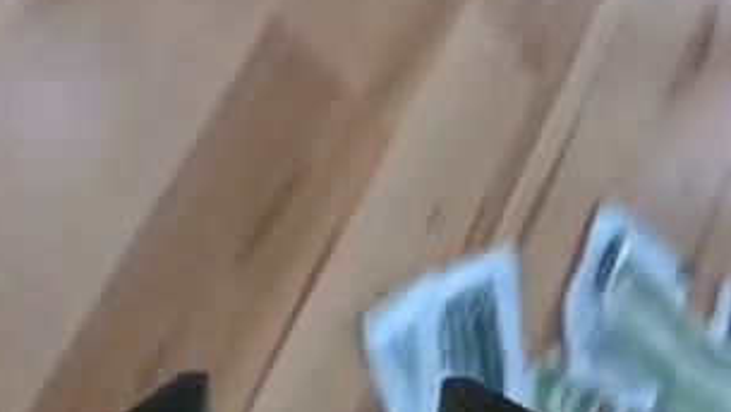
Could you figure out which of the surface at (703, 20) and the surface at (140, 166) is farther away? surface at (703, 20)
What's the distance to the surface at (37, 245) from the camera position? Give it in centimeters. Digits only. 13.9
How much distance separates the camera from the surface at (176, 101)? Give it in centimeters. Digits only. 16.0
